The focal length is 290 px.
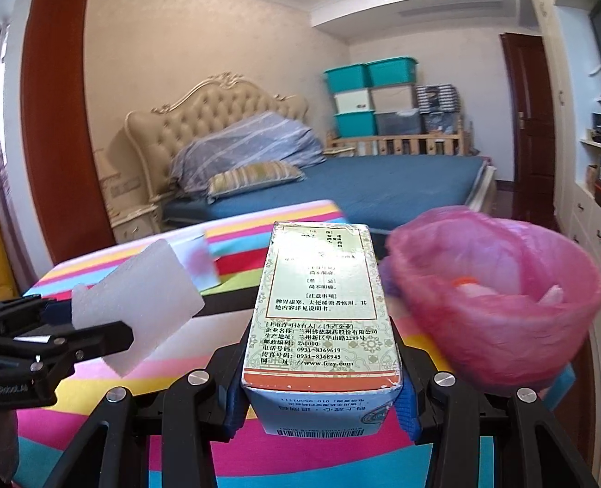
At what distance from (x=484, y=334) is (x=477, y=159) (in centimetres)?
215.6

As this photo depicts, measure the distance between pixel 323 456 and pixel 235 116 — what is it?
2.692 metres

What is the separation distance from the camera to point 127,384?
192 millimetres

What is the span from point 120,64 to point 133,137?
0.687m

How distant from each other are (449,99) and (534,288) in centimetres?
308.0

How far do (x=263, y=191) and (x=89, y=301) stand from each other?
142.2 cm

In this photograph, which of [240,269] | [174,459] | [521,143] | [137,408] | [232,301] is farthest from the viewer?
[521,143]

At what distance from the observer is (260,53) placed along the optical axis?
260.3cm

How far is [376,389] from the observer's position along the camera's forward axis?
2.97 inches

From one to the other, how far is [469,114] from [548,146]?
3.817 ft

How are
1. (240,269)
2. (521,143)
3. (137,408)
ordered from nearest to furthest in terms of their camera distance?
(137,408) → (240,269) → (521,143)

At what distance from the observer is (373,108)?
3.179 meters

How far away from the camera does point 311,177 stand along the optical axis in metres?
1.667

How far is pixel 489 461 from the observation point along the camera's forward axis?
9.0 centimetres

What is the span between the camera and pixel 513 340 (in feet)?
0.468

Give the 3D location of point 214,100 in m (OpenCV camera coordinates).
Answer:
(-0.781, -1.269, 2.228)

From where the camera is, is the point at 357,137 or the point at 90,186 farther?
the point at 357,137

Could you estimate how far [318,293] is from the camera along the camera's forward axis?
109mm

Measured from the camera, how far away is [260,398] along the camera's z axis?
8.1 centimetres

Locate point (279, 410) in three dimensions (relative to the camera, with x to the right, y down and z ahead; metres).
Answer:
(-0.008, 0.056, 0.085)

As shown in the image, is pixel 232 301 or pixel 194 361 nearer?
pixel 194 361

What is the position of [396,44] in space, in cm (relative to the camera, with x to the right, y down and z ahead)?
(133.0, -294.2, 323.5)

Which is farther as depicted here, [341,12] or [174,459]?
[341,12]
